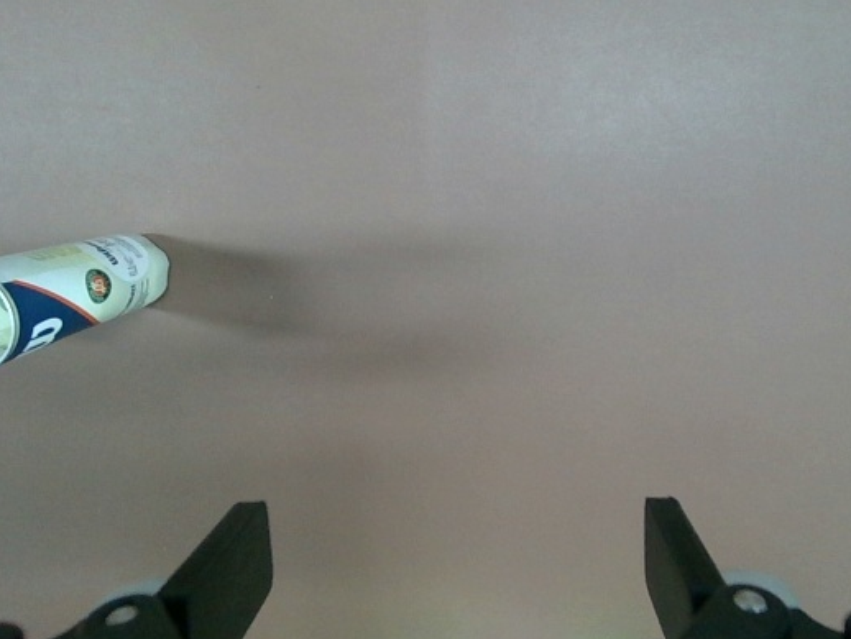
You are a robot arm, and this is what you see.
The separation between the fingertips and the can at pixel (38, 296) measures 426 mm.
